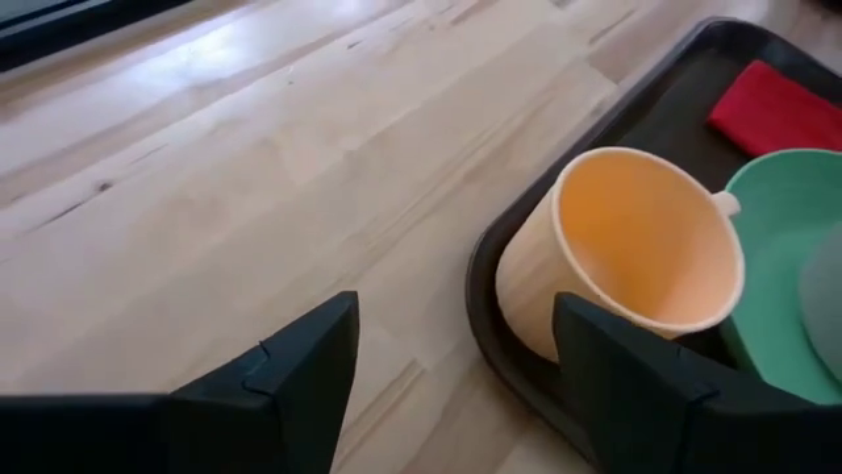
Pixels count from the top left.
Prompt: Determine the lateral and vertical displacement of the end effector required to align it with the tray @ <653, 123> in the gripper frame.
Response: 6.9 inches right / 1.1 inches up

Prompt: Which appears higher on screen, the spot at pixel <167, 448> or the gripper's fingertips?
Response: the gripper's fingertips

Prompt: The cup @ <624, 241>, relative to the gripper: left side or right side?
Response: right

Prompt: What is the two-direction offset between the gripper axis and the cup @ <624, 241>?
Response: 3.9 inches right / 1.0 inches down

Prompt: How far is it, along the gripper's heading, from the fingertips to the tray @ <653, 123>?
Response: 10.3 inches

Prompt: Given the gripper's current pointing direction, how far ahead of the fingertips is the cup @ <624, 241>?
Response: 4.9 inches

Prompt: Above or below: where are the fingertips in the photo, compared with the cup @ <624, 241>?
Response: below

